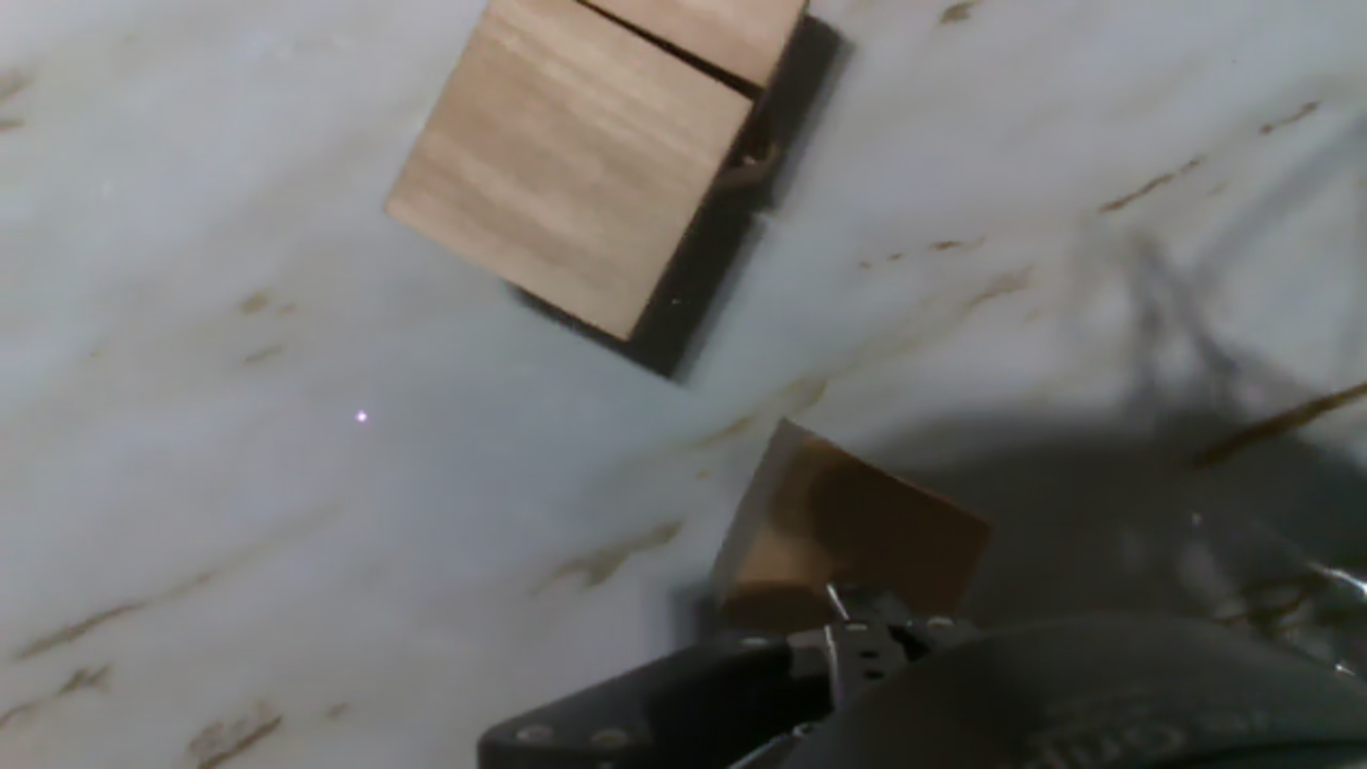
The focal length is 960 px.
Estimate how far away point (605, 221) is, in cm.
21.1
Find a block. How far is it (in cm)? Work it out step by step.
Location: (582, 131)
Edges: (445, 88), (690, 220)
Apparent span = sqrt((690 - 445)^2 + (220 - 88)^2) = 278 px
Real span ≈ 5.9 cm
Distance = focal length * real span / apparent span = 960 * 5.9 / 278 = 20.4 cm
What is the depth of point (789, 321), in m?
0.328
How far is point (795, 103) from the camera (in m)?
0.324
